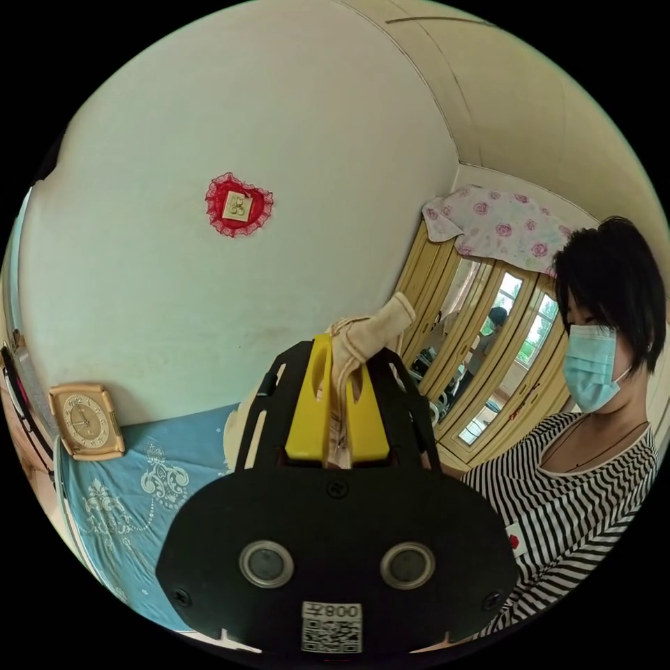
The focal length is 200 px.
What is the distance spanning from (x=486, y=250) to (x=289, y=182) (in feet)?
4.532

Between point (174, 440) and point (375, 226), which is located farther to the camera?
point (375, 226)

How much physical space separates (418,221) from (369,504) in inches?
82.01

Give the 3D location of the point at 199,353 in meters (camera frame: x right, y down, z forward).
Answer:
(-0.736, 0.065, 0.885)

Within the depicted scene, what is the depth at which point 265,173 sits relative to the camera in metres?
0.667

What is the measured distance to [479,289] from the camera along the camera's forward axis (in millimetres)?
1269

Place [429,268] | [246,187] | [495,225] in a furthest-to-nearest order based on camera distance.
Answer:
[429,268], [495,225], [246,187]

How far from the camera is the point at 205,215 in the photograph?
0.614 meters

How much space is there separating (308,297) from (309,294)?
1.9 centimetres

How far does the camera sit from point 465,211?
3.917 feet

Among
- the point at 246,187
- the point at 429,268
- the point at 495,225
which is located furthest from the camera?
the point at 429,268

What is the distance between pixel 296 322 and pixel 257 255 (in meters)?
0.506

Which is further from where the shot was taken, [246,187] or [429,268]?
[429,268]

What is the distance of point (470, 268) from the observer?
133.0 cm

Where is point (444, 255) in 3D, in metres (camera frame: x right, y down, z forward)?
(0.901, -0.732, 1.442)

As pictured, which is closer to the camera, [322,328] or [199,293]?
[199,293]

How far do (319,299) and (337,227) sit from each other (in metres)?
0.489

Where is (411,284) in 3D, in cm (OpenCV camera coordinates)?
(68.7, -53.4, 173.7)

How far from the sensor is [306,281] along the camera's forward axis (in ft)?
3.820

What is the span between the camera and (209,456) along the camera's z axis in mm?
863

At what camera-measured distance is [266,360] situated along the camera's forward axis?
123.8cm

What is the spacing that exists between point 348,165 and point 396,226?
70.1cm

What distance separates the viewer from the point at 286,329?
123.9 centimetres
